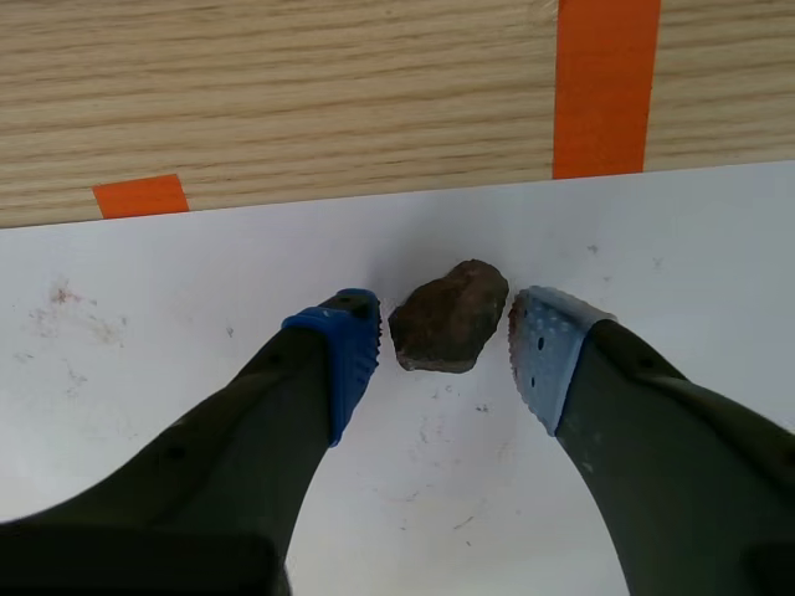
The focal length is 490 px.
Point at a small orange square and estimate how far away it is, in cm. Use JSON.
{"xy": [139, 195], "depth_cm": 10.9}
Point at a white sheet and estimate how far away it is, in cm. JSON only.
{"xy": [163, 299], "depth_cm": 11.8}
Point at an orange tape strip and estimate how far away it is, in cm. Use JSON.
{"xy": [601, 87], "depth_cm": 10.1}
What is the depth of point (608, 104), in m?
0.102
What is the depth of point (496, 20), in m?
0.096
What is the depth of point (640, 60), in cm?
9.9
